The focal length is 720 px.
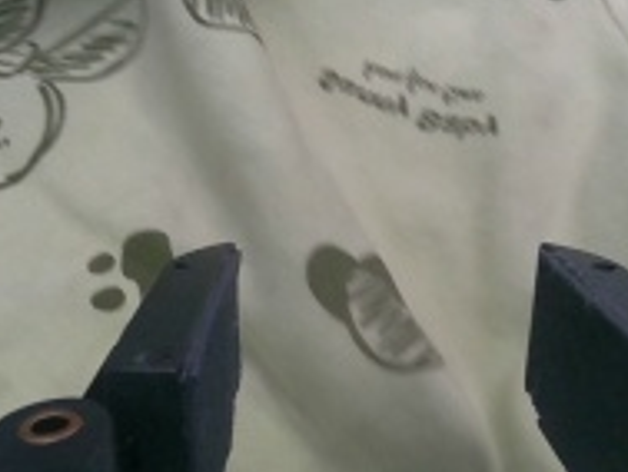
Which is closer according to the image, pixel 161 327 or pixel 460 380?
pixel 161 327

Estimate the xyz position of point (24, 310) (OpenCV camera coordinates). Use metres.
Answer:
(-0.070, 0.018, 0.174)

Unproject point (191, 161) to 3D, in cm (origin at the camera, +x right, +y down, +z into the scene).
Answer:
(-3.2, -2.0, 19.1)

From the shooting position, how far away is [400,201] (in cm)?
18.8

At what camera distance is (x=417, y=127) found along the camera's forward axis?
0.649 ft

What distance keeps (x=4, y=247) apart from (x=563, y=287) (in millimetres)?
145

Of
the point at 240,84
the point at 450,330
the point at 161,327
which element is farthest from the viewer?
the point at 240,84

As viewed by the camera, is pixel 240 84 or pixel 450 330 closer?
pixel 450 330

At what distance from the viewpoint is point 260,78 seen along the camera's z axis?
194 mm

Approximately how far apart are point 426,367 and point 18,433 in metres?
0.09

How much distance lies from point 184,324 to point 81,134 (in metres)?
0.14

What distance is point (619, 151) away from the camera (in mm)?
187

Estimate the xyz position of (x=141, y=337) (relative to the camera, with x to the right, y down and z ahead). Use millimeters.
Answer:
(-18, 11, 77)

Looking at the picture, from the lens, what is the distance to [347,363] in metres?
0.14

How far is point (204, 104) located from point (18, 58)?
2.85 inches

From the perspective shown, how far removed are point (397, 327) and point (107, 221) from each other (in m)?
0.08

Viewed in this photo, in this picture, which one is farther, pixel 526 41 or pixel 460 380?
pixel 526 41

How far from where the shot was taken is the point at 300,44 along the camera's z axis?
21.9cm

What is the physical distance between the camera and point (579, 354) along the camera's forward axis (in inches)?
3.38

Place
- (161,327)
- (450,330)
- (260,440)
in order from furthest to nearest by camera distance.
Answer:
(450,330), (260,440), (161,327)

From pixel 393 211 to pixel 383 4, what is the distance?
0.239ft

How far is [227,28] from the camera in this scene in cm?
20.1

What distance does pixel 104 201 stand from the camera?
189 mm
